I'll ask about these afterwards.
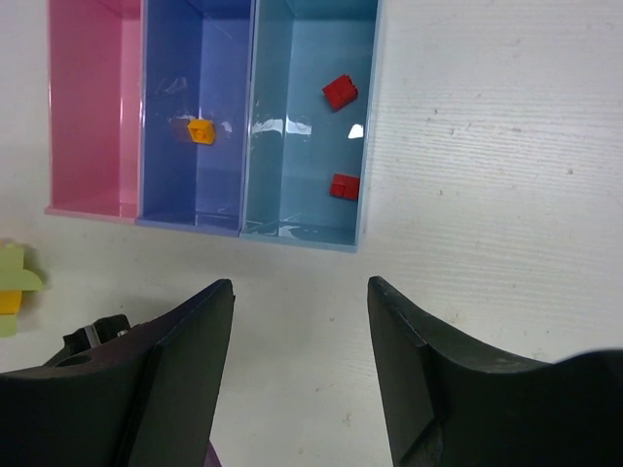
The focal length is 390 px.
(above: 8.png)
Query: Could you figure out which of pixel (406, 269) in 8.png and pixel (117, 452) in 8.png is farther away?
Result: Pixel (406, 269) in 8.png is deeper.
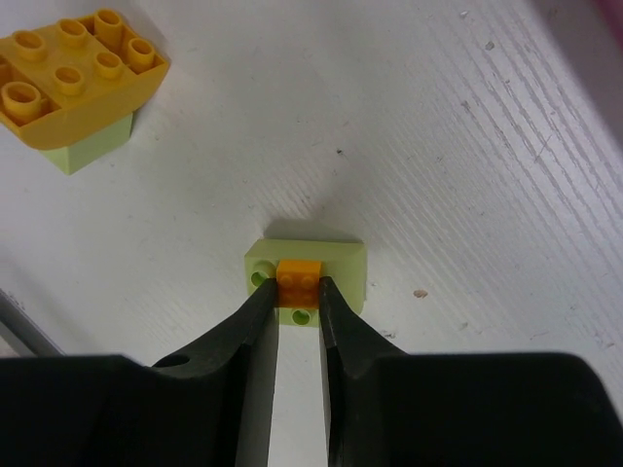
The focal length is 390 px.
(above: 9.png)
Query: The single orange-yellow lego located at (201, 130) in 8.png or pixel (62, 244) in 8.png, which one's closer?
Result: The single orange-yellow lego located at (201, 130) in 8.png, by the look of it.
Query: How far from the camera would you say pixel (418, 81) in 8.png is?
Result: Roughly 27.8cm from the viewpoint.
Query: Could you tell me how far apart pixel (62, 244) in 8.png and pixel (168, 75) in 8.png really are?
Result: Straight line: 20.2cm.
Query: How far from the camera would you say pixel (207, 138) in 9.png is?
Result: Somewhere near 16.3cm.
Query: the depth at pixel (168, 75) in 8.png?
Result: 26.9cm or so.
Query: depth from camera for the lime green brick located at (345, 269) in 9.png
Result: Estimated at 15.3cm.
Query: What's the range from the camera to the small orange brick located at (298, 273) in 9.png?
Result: It's 14.4cm away.
